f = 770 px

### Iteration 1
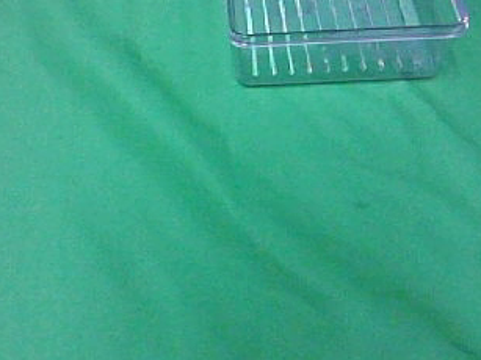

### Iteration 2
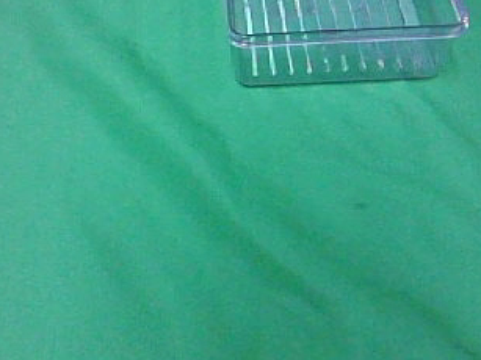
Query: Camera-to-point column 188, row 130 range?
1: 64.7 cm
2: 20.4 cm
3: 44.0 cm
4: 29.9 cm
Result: 3
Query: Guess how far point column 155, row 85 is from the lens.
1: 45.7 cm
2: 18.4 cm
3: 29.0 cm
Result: 1
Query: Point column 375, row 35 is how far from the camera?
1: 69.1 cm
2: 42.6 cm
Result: 2
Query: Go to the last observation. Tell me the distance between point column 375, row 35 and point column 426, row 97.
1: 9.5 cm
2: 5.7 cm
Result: 2
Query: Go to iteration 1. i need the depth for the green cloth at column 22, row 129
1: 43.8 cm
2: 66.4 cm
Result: 1
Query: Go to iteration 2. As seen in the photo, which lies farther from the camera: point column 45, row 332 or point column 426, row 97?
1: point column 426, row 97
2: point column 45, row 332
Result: 1
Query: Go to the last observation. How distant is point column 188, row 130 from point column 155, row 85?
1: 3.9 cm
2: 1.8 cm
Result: 1
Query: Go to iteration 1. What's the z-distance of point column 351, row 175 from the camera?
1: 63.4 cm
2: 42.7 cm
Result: 2
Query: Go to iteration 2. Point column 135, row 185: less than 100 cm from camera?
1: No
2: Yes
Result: 2
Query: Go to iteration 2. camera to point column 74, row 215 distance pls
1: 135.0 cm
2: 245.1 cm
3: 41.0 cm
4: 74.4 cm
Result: 3
